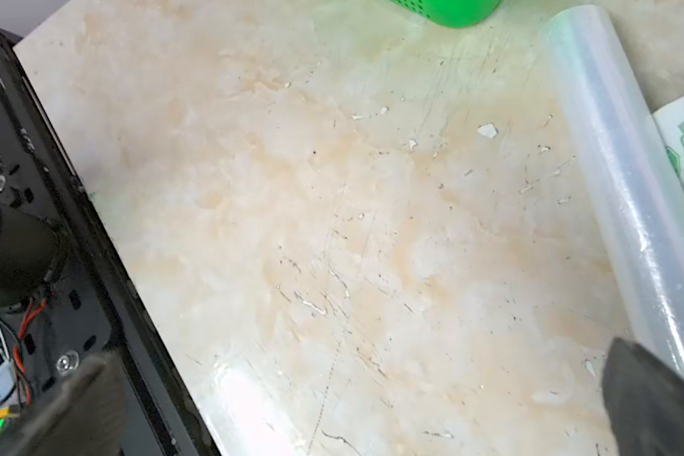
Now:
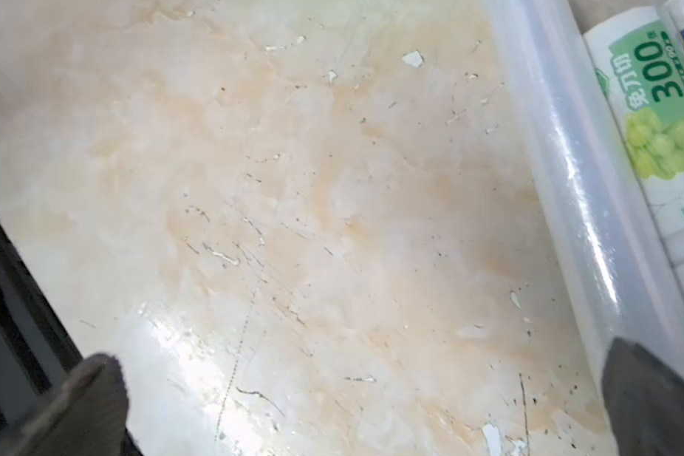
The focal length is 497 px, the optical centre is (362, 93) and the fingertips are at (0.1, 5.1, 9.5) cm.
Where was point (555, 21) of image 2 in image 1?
[624, 100]
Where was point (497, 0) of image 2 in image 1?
[567, 78]
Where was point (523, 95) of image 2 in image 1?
[593, 168]
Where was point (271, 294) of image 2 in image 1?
[355, 344]
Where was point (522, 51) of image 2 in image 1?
[592, 127]
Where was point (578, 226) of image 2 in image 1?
[652, 298]
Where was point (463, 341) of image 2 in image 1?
[539, 406]
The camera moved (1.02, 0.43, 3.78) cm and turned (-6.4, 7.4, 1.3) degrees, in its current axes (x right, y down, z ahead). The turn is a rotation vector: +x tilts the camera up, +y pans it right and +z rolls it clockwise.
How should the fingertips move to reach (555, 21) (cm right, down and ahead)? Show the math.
In image 1: (624, 100)
Lens distortion: small, but non-square pixels can throw off triangulation
Depth by eye ≈ 28.2 cm
Right of the camera ≈ 11.0 cm
Down from the camera ≈ -3.8 cm
Offset = (right, down, depth) - fingertips = (11.0, -3.8, 28.2) - (0.1, 5.1, 9.5) = (10.9, -8.9, 18.7) cm
Between the fingers? no
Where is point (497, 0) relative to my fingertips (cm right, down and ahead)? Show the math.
In image 1: (567, 78)
Lens distortion: small, but non-square pixels can throw off triangulation
Depth by eye ≈ 29.6 cm
Right of the camera ≈ 8.1 cm
Down from the camera ≈ -5.1 cm
Offset = (right, down, depth) - fingertips = (8.1, -5.1, 29.6) - (0.1, 5.1, 9.5) = (8.0, -10.2, 20.1) cm
Between the fingers? no
